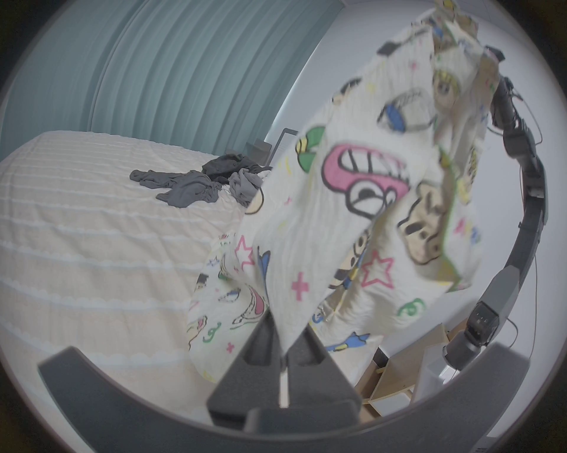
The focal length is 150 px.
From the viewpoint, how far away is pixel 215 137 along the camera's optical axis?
127.7cm

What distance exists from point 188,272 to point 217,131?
1.480 metres

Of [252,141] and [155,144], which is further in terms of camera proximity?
[252,141]

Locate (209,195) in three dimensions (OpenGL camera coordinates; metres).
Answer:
(-0.261, 0.109, -0.506)

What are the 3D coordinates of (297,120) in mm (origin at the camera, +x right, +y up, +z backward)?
(131, 957, -1203)

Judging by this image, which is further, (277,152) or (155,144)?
(277,152)

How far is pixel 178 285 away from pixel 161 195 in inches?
11.93

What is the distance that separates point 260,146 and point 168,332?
65.13 inches

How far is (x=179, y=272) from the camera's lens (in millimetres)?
234

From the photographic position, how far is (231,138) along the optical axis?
1412 mm

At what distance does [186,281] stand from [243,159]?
0.516 metres

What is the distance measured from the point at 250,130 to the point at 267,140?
22.0 cm

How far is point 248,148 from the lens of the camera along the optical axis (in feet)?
5.157

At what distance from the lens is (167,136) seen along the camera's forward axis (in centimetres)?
100.9

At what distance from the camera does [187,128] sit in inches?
42.20

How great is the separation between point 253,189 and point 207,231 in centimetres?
25.2

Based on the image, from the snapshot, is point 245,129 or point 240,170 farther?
point 245,129

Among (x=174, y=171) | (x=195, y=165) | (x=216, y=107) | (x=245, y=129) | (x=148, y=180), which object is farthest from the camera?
(x=245, y=129)

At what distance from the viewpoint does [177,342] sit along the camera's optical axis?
0.146 meters

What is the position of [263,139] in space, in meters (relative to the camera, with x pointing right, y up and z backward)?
(-0.218, 0.985, -1.571)

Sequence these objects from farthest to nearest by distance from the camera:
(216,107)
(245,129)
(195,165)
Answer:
1. (245,129)
2. (216,107)
3. (195,165)

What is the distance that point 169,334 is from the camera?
0.485ft

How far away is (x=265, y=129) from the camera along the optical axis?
1510mm
